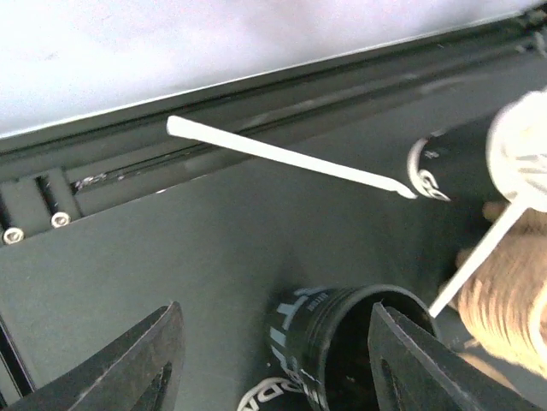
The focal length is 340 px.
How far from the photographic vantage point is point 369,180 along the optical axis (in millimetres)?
321

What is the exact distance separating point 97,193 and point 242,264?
121 millimetres

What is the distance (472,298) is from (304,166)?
185 millimetres

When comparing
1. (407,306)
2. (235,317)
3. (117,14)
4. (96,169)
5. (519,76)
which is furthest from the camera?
(519,76)

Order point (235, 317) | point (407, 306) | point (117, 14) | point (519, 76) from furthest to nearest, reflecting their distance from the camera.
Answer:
point (519, 76) → point (235, 317) → point (407, 306) → point (117, 14)

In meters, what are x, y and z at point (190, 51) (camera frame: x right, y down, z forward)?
(-0.057, -0.105, 0.224)

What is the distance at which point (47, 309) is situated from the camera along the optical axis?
0.730 feet

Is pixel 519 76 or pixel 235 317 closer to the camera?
pixel 235 317

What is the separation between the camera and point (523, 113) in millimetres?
247

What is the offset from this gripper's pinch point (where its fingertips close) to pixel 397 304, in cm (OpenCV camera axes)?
(7.7, 2.7, 11.5)

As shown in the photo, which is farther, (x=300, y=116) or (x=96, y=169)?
(x=300, y=116)

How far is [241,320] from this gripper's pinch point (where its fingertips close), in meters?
0.188

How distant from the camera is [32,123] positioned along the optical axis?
0.802 ft

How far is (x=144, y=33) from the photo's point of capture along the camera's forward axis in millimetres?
187

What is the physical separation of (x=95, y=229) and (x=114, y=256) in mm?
23

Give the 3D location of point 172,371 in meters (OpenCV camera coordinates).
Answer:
(-0.026, 0.041, 0.085)

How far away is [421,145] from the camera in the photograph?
1.101ft

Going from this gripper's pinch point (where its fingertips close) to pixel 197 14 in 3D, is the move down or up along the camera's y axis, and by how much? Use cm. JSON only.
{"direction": "up", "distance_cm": 14.2}

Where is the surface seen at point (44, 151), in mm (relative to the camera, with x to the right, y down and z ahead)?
(-174, -43, 251)

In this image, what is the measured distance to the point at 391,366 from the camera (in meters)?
0.079

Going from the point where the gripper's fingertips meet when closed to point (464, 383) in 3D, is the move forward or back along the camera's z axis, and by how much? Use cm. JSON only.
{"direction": "back", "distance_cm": 4.1}

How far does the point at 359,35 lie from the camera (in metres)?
0.321

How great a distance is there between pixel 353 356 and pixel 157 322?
0.196 metres

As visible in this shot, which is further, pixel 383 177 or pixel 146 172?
pixel 383 177

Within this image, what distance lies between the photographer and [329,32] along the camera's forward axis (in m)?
0.284

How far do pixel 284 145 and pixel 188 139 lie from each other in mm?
82

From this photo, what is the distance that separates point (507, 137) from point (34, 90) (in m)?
0.324
